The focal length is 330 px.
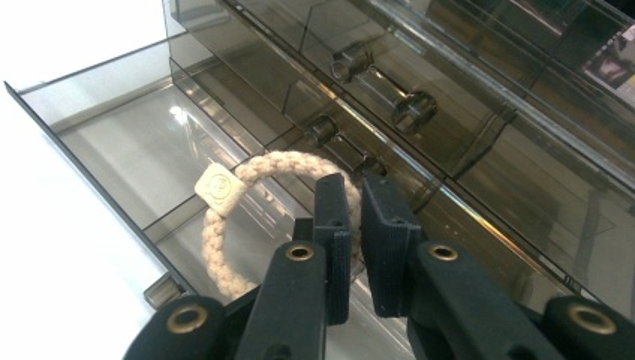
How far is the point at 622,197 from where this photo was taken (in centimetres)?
7.8

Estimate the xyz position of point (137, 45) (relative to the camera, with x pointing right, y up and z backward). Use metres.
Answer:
(-0.110, 0.082, -0.197)

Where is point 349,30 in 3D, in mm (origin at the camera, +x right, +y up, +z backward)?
(10, 47, -102)

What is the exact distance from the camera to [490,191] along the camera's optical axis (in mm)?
100

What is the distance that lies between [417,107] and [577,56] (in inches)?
5.22

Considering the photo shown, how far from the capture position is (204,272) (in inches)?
5.40

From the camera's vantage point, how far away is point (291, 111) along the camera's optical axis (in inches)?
5.54

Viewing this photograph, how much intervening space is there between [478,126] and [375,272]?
0.167 ft

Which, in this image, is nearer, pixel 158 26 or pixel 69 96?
pixel 69 96

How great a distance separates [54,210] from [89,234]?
18 millimetres

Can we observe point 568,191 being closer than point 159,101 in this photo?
Yes

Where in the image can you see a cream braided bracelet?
(220, 225)

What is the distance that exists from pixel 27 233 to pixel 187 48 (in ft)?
0.36

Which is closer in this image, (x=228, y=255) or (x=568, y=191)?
(x=568, y=191)

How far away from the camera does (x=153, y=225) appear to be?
142 mm

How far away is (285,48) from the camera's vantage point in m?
0.12

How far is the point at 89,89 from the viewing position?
0.17 metres

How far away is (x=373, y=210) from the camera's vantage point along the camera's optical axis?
0.08 m
